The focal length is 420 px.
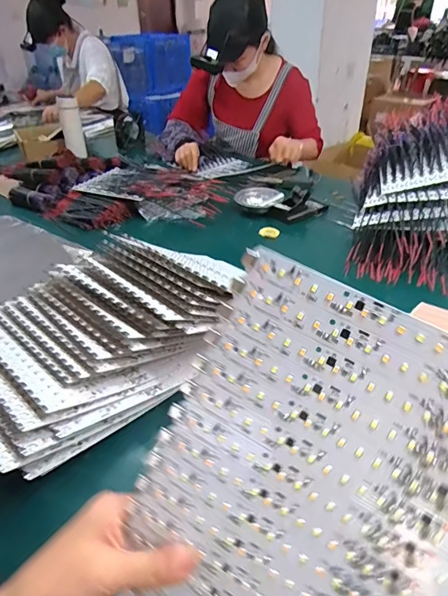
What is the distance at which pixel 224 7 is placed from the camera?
3.950ft

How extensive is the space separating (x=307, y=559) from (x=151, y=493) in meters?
0.098

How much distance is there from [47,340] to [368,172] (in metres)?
0.925

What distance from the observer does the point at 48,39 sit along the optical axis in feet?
7.176

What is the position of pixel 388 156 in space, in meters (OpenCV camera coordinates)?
(0.426, -0.367, 1.085)

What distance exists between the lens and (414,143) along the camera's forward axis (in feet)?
3.457

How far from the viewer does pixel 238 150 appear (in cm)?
161.4

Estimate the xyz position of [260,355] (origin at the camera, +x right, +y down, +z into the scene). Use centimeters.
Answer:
(2.1, 3.3, 24.4)

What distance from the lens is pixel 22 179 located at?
4.174 ft

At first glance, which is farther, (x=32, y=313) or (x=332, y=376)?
(x=32, y=313)

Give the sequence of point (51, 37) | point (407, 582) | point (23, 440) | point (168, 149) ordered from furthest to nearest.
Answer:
point (51, 37) > point (168, 149) > point (23, 440) > point (407, 582)

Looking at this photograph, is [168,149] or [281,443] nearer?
[281,443]

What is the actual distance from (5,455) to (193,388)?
33.5cm

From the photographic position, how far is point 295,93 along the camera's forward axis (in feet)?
4.881

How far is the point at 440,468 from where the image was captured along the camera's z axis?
0.210 meters

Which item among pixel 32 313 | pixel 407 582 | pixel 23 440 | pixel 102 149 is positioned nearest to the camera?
pixel 407 582

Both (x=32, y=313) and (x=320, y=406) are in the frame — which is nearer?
(x=320, y=406)

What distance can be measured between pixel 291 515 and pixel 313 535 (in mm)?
15

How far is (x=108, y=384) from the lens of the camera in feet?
1.819

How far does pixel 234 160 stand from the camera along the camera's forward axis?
5.059 feet

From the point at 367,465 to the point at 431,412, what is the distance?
0.142 feet

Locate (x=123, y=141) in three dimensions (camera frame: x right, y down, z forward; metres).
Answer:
(-0.400, -0.623, 1.664)

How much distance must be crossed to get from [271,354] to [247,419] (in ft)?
0.133
